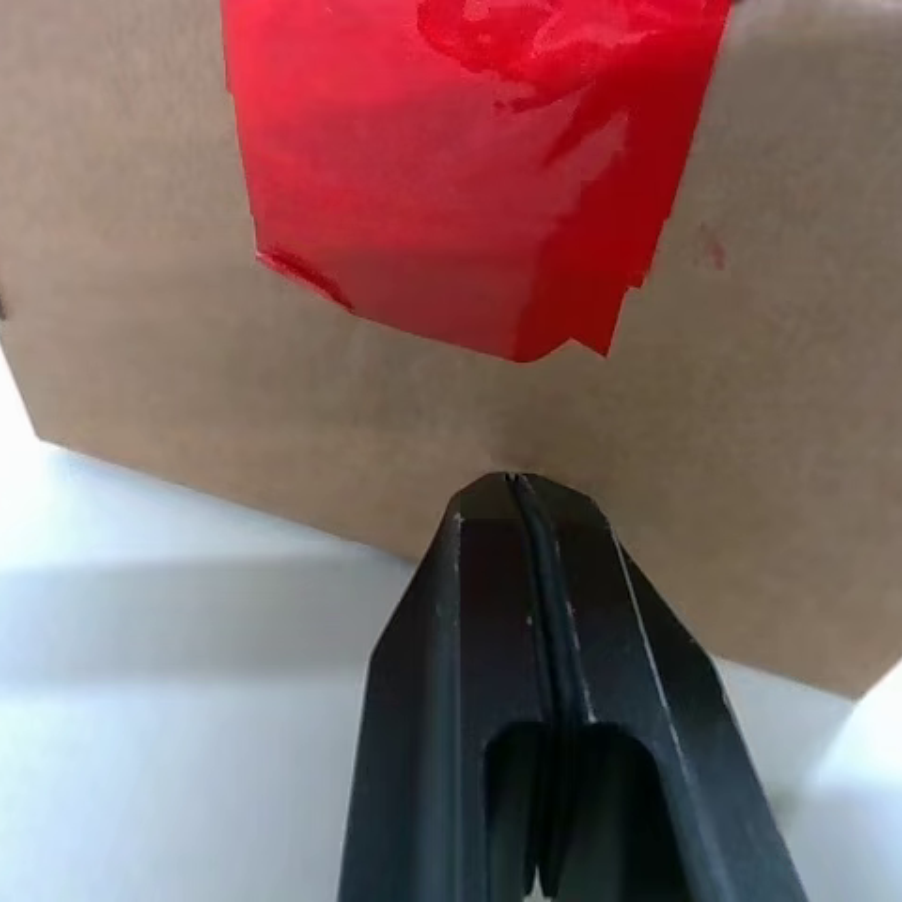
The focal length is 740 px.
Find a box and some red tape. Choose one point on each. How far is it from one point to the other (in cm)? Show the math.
Box: at (812, 431), depth ≈ 7.7 cm
Red tape: at (463, 164), depth ≈ 6.9 cm
Difference in the image plane ≈ 4.4 cm
Depth difference = 7.7 − 6.9 = 0.8 cm
Distance = √(difference in the image plane² + depth difference²) = √(4.4² + 0.8²) = 4.5 cm
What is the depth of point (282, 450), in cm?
10.3
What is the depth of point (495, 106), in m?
0.065
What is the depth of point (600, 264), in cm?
7.2
